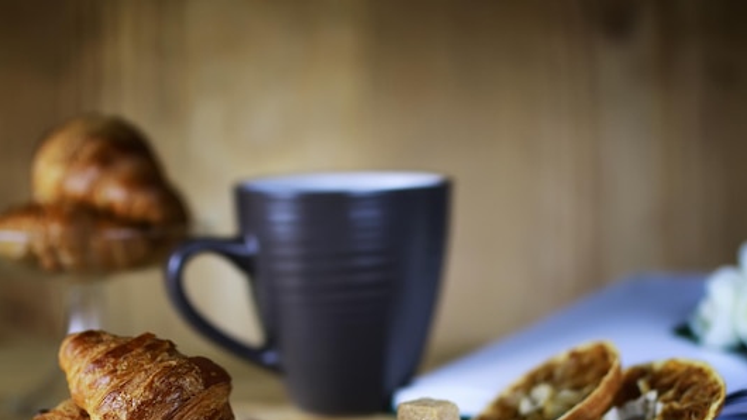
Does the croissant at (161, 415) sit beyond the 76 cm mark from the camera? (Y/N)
N
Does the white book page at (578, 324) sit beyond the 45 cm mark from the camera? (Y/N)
Y
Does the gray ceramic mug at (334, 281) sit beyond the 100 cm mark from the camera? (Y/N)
N
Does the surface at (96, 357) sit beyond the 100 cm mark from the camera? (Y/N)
N
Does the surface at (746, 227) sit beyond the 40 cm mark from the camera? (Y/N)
Y
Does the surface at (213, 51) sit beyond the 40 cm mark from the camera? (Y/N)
Y
